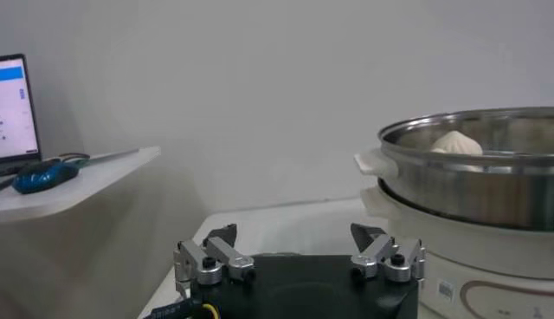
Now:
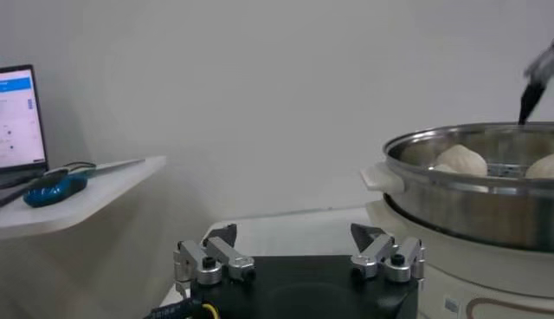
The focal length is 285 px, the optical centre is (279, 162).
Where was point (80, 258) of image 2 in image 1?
[75, 252]
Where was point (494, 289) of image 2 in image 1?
[489, 271]
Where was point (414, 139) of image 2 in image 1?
[409, 126]
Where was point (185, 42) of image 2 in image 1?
[179, 31]
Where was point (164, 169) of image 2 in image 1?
[159, 161]
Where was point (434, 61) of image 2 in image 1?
[430, 50]
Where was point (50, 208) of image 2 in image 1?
[40, 194]
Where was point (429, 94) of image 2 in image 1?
[426, 84]
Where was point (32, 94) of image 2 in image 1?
[24, 84]
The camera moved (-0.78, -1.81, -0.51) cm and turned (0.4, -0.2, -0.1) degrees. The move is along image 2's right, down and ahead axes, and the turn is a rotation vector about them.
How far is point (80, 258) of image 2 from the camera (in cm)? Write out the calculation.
In image 1: (75, 252)
Lens distortion: small
With the camera's turn undone = (75, 252) rotated by (-0.4, 0.2, 0.1) degrees = (76, 254)
Disparity in x = 76 - 80 = -4 px, too small to triangulate
Depth ~ 85.7 cm
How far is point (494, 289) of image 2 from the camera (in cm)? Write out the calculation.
In image 1: (489, 271)
Lens distortion: small
With the camera's turn undone = (489, 271) rotated by (-0.4, 0.2, 0.1) degrees = (491, 274)
Disparity in y = 274 - 289 = -15 px
Pixels from centre = 274 - 162 = 112 px
Depth = (focal length * move down - pixels from centre * move ahead) / disparity = (285 * (-1.81) - 112 * (-0.51)) / (-15) = (-515.85 - (-57.12)) / (-15) = -458.73 / (-15) = 30.6 cm
